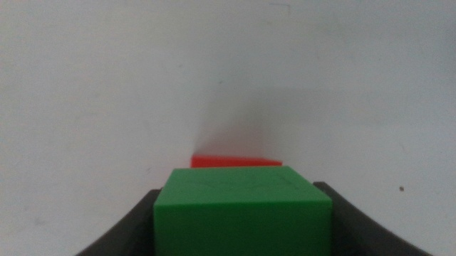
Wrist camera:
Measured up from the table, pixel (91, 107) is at 0.0 inches.
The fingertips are 3.9 inches off the table.
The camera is 8.6 inches above the table.
